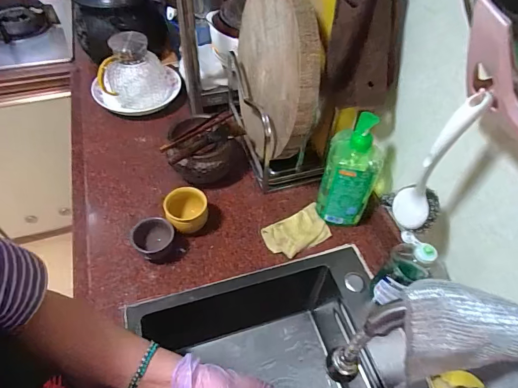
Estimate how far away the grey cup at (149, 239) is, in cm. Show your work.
Endpoints: (129, 236), (174, 236)
Physical span ≈ 8.5 cm
Span in pixels = 174 - 129 = 45 px
Focal length ≈ 360 px
Depth = focal length * physical span / span in pixels = 360 * 8.5 / 45 = 68.0 cm
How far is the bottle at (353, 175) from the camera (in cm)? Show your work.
Endpoints: (366, 110), (338, 225)
Physical span ≈ 21.8 cm
Span in pixels = sqrt((366 - 338)^2 + (225 - 110)^2) = 118 px
Depth = focal length * physical span / span in pixels = 360 * 21.8 / 118 = 66.5 cm
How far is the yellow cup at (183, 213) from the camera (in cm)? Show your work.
Endpoints: (185, 186), (185, 233)
Physical span ≈ 9.3 cm
Span in pixels = 233 - 186 = 47 px
Depth = focal length * physical span / span in pixels = 360 * 9.3 / 47 = 71.2 cm
